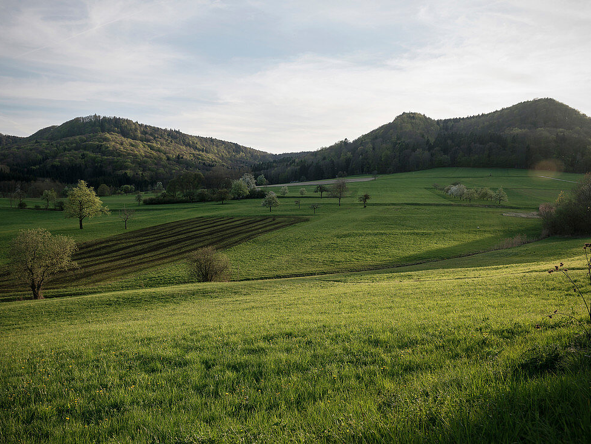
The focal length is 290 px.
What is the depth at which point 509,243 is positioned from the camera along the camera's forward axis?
45404 millimetres

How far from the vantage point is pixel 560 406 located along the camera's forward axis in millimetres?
2982

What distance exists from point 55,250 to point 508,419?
4262 centimetres

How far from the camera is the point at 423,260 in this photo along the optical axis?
42053 mm

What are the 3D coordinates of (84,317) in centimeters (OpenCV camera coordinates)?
(-1414, 645, 1999)

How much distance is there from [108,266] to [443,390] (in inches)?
2027

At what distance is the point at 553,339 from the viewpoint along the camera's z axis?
5.90m

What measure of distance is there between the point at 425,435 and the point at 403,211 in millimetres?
81064

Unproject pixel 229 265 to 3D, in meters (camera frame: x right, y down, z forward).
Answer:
(-8.49, 5.72, 37.94)

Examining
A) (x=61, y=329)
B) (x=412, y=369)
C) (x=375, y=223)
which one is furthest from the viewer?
(x=375, y=223)

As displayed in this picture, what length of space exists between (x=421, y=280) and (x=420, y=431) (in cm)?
2146

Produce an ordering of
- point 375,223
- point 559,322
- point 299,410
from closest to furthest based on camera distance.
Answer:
1. point 299,410
2. point 559,322
3. point 375,223

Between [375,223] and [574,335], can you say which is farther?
[375,223]

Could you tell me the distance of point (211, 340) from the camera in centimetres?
932

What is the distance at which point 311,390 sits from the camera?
5145mm

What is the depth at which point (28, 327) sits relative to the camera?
18890 mm

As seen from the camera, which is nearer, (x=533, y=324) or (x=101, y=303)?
(x=533, y=324)

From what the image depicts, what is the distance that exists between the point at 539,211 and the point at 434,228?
884 inches

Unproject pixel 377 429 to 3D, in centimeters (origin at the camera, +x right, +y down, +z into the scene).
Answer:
(99, 250, 344)

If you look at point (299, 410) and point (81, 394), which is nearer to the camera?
point (299, 410)

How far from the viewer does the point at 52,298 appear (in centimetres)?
3179

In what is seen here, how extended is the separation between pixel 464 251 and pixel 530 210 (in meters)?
50.3

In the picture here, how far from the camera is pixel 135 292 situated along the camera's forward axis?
2738cm
